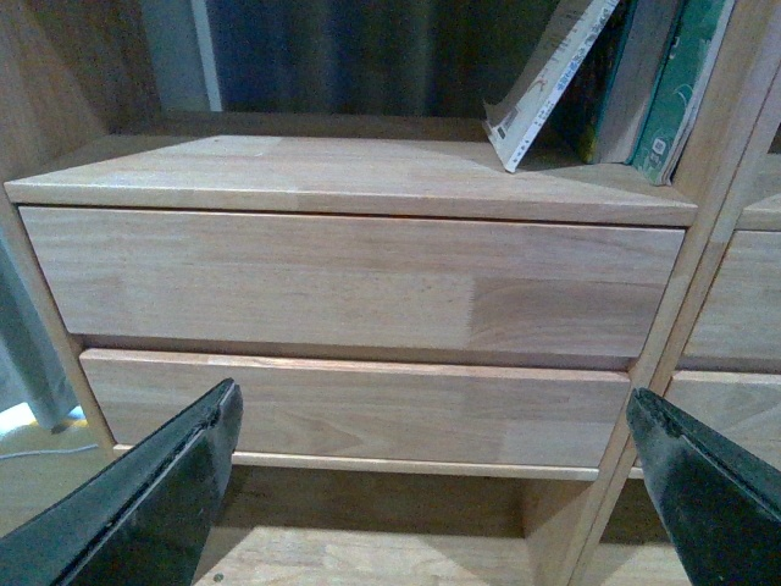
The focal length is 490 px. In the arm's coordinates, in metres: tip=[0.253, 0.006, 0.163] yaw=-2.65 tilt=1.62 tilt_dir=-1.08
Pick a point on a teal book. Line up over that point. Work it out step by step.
Teal book: at (677, 93)
Going straight down, the gripper lands: below the picture
Error right in the picture: about 0.229 m
Error up in the picture: about 0.348 m
Picture right, in the arm's axes = (cos(yaw), sin(yaw)) = (cos(-2.65), sin(-2.65)) = (-0.882, -0.472)
Picture up, in the arm's axes = (-sin(yaw), cos(yaw)) = (0.472, -0.882)
Move = error right * picture right + error up * picture up = 0.229 * (-0.882, -0.472) + 0.348 * (0.472, -0.882) = (-0.038, -0.415) m
Goal = tip + move = (0.253, 0.006) + (-0.038, -0.415) = (0.215, -0.409) m
Length of the move = sqrt((-0.038)^2 + (-0.415)^2) = 0.417 m
Lined up before moving (within 0.02 m)? 0.417 >= 0.02, so no
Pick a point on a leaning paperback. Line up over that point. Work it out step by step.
Leaning paperback: at (544, 84)
Going straight down, the gripper lands: below the picture
Error right in the picture: about 0.129 m
Error up in the picture: about 0.388 m
Picture right, in the arm's axes = (cos(yaw), sin(yaw)) = (cos(-2.65), sin(-2.65)) = (-0.882, -0.472)
Picture up, in the arm's axes = (-sin(yaw), cos(yaw)) = (0.472, -0.882)
Move = error right * picture right + error up * picture up = 0.129 * (-0.882, -0.472) + 0.388 * (0.472, -0.882) = (0.069, -0.403) m
Goal = tip + move = (0.253, 0.006) + (0.069, -0.403) = (0.322, -0.397) m
Length of the move = sqrt(0.069^2 + (-0.403)^2) = 0.409 m
Lined up before moving (within 0.02 m)? 0.409 >= 0.02, so no
